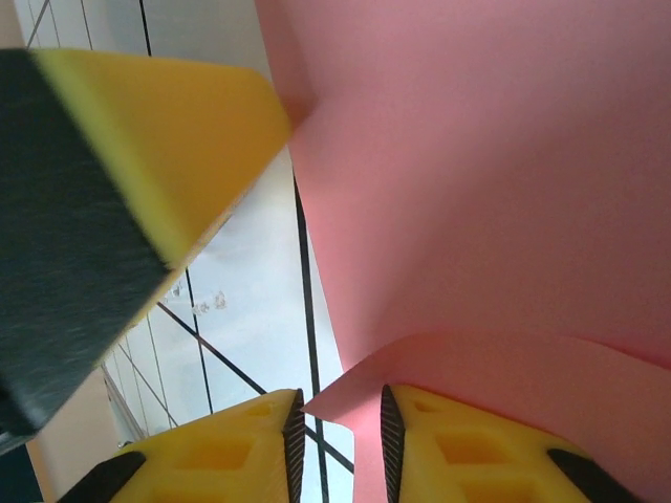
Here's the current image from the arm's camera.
Prompt: So how far away from us is pixel (x=213, y=184) in this picture? [cm] A rough figure will do.
Response: 7

Prompt: The paper at (x=472, y=189) is how far from the camera? [cm] A rough figure will do.
Response: 7

Prompt: Please tell me whether pixel (x=146, y=241) or pixel (x=356, y=392) is farther from the camera.
Response: pixel (x=356, y=392)

